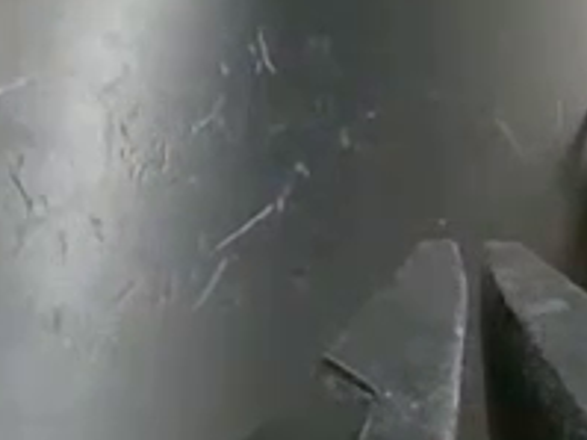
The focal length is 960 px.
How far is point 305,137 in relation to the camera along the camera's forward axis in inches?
15.97

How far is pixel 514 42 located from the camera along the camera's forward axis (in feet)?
1.532

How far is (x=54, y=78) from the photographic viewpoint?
1.318ft

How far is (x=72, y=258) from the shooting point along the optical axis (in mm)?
352

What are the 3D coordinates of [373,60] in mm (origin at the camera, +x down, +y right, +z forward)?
(-74, 38, 441)

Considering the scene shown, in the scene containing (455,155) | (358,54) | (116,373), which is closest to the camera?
(116,373)

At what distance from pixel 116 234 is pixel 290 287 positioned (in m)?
0.066

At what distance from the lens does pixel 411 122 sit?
0.421 metres

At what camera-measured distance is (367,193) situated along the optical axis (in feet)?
1.286

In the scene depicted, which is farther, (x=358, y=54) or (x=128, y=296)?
(x=358, y=54)

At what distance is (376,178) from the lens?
15.69 inches

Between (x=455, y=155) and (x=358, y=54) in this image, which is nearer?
(x=455, y=155)

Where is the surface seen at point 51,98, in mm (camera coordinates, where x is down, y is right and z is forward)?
(-49, -96, 395)

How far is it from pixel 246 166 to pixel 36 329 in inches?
4.10

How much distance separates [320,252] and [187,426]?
8.5 cm

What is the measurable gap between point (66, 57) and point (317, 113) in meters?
0.107

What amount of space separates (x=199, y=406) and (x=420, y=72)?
19.4cm

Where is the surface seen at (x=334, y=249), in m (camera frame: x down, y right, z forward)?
(0.011, 0.017, 0.373)

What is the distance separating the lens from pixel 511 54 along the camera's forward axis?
462 mm

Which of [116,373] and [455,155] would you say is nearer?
[116,373]

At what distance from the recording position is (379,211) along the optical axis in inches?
15.27

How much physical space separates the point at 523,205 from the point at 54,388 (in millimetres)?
200

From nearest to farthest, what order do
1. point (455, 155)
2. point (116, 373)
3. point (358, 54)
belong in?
1. point (116, 373)
2. point (455, 155)
3. point (358, 54)
